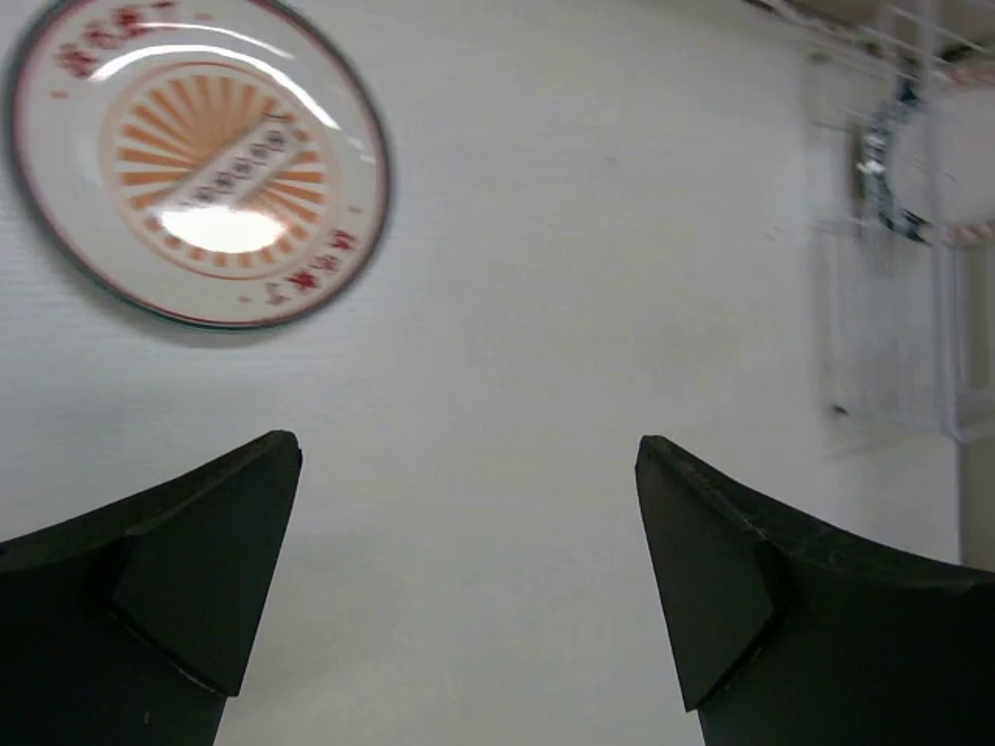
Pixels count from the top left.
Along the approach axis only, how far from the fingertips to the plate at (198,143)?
Around 8.3 in
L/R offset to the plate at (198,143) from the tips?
5.7 in to the left
